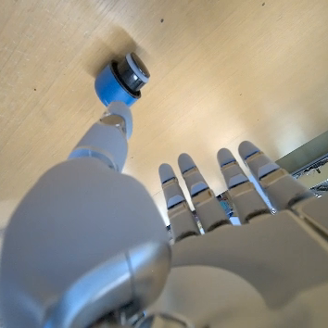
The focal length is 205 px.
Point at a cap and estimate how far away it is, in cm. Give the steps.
Pixel: (117, 80)
Opposite edges: (100, 98), (123, 81)
Apparent span = √((123 − 100)² + (98 − 81)²) = 29 px
True span ≈ 3.0 cm
Depth = focal length × true span ÷ apparent span = 205 × 3.0 ÷ 29 = 21.2 cm
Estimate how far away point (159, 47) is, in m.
0.232
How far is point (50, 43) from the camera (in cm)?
18.0
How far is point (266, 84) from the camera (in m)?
0.409
